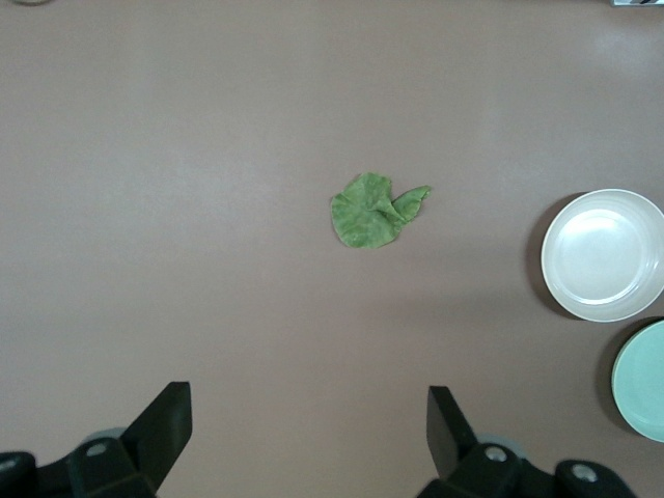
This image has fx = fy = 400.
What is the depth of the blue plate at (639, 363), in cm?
61.2
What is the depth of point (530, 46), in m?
0.588
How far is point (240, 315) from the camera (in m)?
0.619
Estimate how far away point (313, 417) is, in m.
0.633
